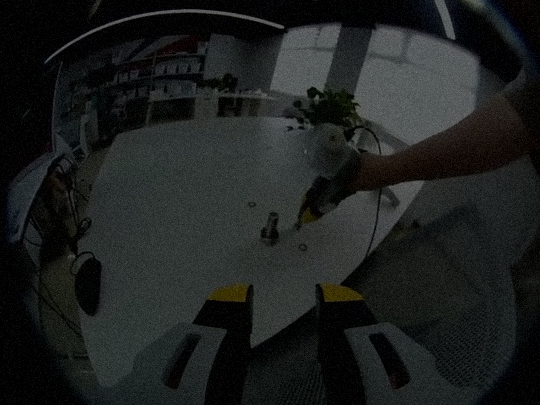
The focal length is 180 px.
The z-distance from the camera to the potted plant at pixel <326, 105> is 90 centimeters.
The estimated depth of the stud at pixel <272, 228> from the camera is 34 centimeters.
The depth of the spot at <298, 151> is 80 centimeters.
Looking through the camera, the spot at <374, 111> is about 228 centimeters away.
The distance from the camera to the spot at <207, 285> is 25 centimeters.
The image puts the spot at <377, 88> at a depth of 206 centimeters.
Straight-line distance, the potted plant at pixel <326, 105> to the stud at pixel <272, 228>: 89 centimeters.
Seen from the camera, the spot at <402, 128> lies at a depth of 205 centimeters.
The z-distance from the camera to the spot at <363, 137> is 115 centimeters.
